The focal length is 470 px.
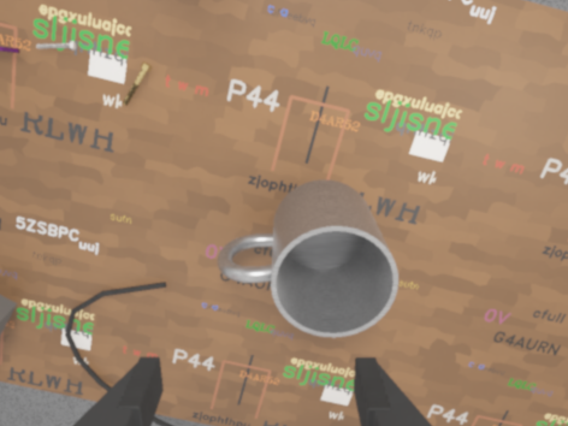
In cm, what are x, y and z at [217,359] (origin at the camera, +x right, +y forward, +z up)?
(-5.7, 40.1, -12.4)

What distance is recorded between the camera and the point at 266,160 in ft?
1.105

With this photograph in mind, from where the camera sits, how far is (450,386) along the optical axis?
412 millimetres

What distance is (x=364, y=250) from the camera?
13.90 inches

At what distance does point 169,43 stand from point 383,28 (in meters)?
0.140

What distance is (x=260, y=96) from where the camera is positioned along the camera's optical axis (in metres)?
0.320

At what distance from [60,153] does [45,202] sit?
4.2cm

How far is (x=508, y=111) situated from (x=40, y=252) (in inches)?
14.17

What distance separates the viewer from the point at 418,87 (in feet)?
1.045

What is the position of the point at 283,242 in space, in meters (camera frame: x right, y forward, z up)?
(-0.001, 0.279, -0.017)

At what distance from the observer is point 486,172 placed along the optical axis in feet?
1.119

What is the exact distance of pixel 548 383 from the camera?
41.1cm

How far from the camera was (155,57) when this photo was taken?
0.310 m

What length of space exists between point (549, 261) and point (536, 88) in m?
0.134
